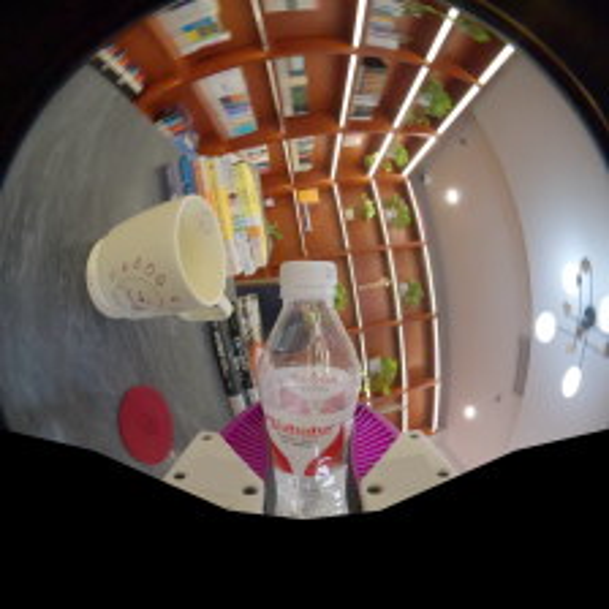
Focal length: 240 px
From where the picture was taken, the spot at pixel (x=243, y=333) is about 44.3 centimeters away.
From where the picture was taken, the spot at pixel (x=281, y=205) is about 246.7 centimeters away.
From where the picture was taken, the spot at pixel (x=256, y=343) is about 51.2 centimeters away.
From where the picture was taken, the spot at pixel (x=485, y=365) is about 171.4 centimeters away.
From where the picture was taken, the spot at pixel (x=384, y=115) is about 136.8 centimeters away.
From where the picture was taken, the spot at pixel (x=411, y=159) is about 199.6 centimeters away.
